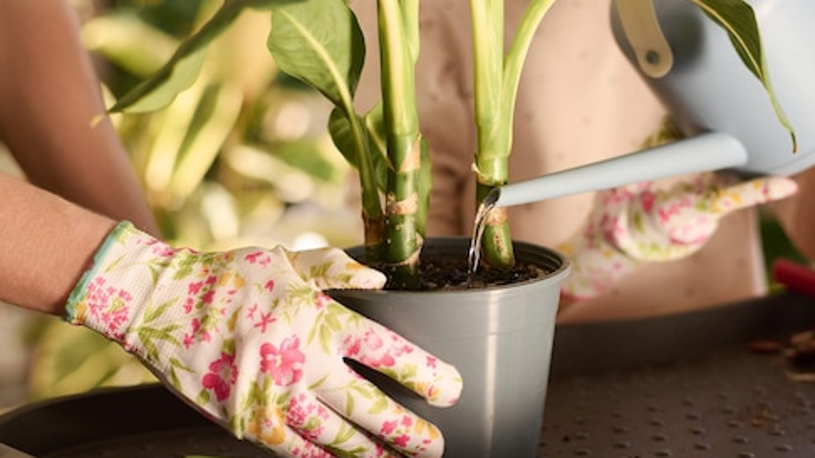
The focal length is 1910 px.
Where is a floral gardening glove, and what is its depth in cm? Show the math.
Position in the image: (267, 348)
Endpoints: (93, 267), (441, 438)
Size in pixels = sqrt((441 - 93)^2 + (438 - 267)^2) = 388 px
Physical size ≈ 20.5 cm
Distance from the camera = focal length * physical size / size in pixels = 1910 * 20.5 / 388 = 100.9 cm
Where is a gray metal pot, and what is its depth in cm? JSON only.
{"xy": [482, 359], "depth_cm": 103.5}
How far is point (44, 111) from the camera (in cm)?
137.7
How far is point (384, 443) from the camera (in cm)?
104.0
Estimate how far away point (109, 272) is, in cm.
101.9
